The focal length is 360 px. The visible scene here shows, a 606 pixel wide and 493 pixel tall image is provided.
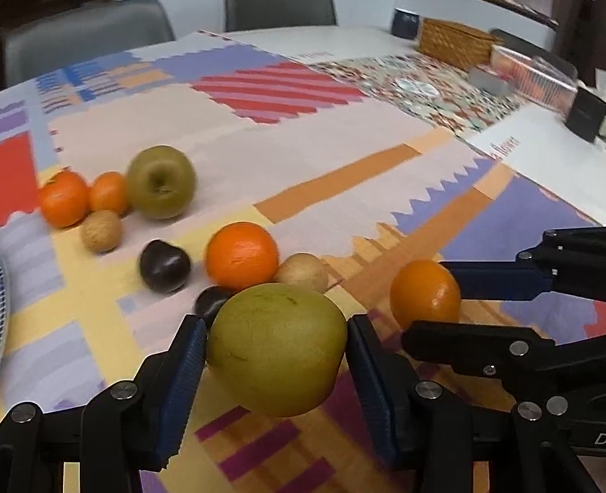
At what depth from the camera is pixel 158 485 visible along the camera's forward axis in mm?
116

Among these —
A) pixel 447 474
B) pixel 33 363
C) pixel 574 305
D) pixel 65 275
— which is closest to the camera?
pixel 447 474

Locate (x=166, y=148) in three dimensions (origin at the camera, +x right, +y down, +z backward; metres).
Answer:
(-0.087, -0.063, -0.211)

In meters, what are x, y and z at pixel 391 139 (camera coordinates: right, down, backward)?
(0.095, -0.112, -0.357)

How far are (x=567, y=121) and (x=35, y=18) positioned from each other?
158.2 cm

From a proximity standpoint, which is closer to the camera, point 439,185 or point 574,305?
point 574,305

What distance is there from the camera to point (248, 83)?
433 millimetres

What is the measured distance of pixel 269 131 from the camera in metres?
0.34

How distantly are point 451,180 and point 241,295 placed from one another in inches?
10.50

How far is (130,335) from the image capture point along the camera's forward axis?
165 millimetres

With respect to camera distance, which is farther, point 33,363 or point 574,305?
point 574,305

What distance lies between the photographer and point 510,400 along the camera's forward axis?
162 mm

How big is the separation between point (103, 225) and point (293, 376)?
0.15 m

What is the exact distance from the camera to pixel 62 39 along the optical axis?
0.48 metres

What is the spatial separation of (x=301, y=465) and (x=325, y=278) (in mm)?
98

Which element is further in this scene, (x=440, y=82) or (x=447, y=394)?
(x=440, y=82)

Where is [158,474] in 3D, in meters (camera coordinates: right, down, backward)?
(-0.059, 0.098, -0.120)

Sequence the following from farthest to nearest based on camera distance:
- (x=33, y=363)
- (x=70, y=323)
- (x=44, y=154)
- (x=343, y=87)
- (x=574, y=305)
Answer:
(x=343, y=87)
(x=44, y=154)
(x=574, y=305)
(x=70, y=323)
(x=33, y=363)

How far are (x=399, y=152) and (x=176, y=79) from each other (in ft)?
1.05

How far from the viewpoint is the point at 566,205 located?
30.6cm

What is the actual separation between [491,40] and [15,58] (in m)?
1.06

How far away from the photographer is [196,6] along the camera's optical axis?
3.314 ft

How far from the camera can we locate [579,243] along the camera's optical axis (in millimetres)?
140
